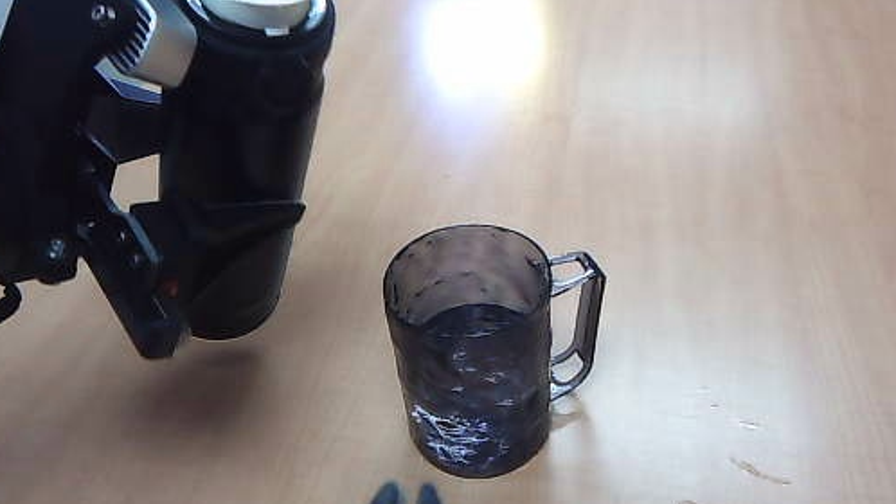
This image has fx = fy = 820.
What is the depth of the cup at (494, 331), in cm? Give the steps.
True size ~ 11.9 cm
Endpoints: (494, 227), (494, 476)
Apparent size = 476 - 227 = 249 px
Depth = focal length * true size / apparent size = 820 * 11.9 / 249 = 39.2 cm
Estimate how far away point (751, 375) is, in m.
0.43
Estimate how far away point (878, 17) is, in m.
0.77
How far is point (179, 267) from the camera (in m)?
0.33
